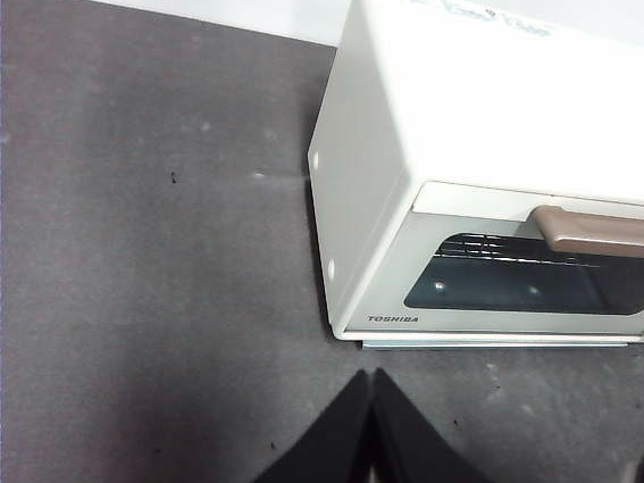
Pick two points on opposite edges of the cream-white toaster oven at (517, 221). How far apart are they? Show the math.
Physical span: about 27.2 cm
Opposite edges: (517, 16), (517, 344)
Span in pixels = 344 - 16 = 328 px
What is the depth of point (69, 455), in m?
0.316
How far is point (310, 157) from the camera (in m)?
0.495
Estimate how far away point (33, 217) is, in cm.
40.9
